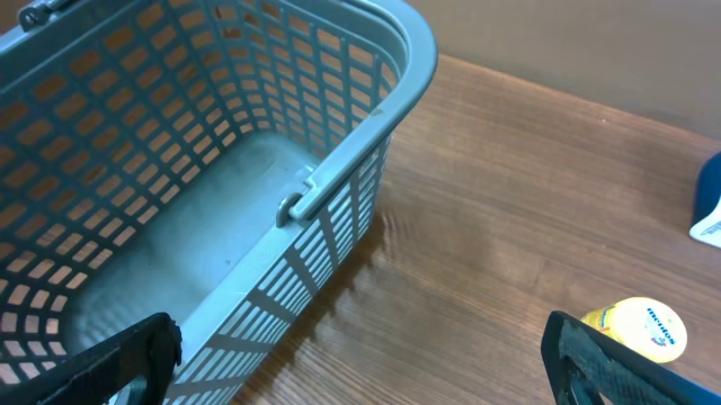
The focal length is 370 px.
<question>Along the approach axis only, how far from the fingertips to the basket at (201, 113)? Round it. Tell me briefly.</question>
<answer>Approximately 38 centimetres.</answer>
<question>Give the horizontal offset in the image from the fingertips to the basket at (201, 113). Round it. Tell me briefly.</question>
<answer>20 centimetres to the left, roughly.</answer>
